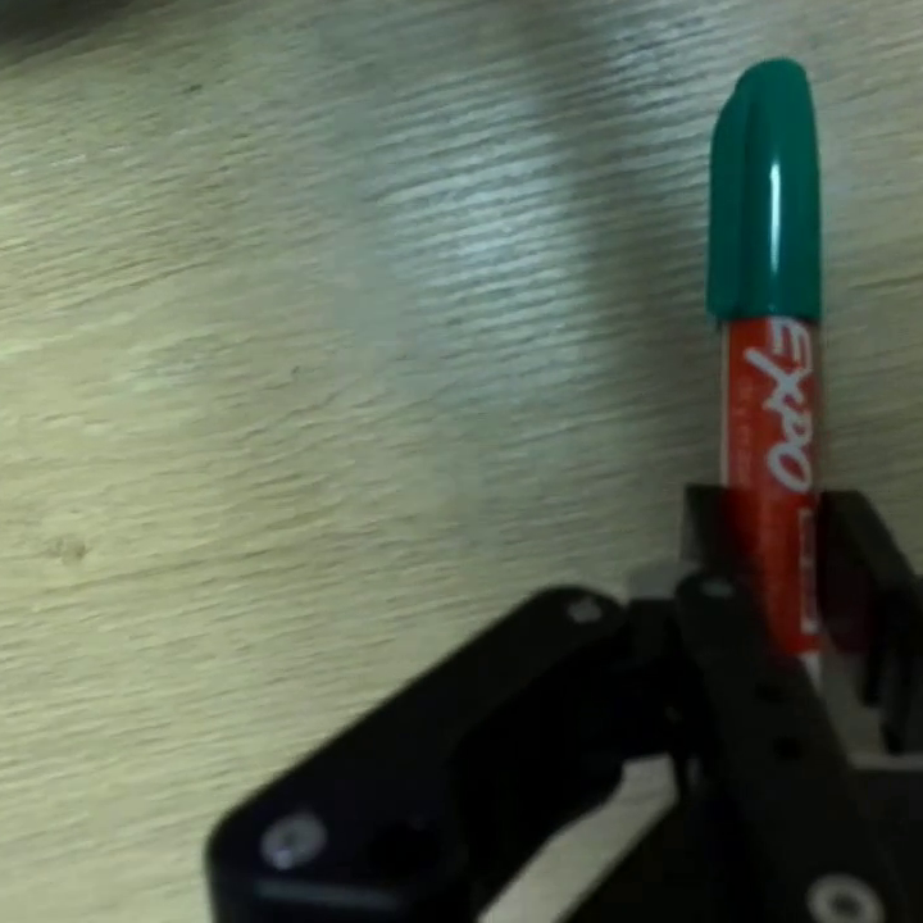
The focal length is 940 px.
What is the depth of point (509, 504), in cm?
21.3
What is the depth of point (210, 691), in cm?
22.2
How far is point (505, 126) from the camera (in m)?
0.215
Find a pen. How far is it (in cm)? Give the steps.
Pixel: (765, 162)
Endpoints: (723, 371), (819, 371)
Apparent size = 819 - 723 = 96 px
Real size ~ 1.7 cm
Distance = focal length * real size / apparent size = 940 * 1.7 / 96 = 16.6 cm
